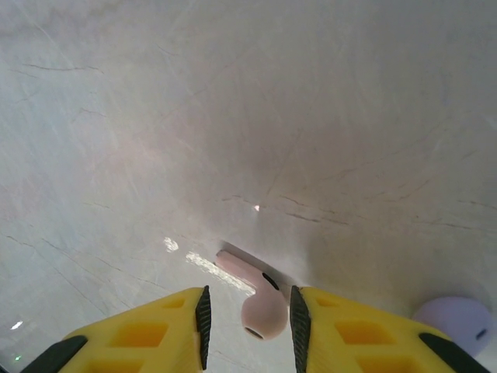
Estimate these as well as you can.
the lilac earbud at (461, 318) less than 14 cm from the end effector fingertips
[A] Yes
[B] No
[A]
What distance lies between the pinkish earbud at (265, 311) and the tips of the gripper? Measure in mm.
8 mm
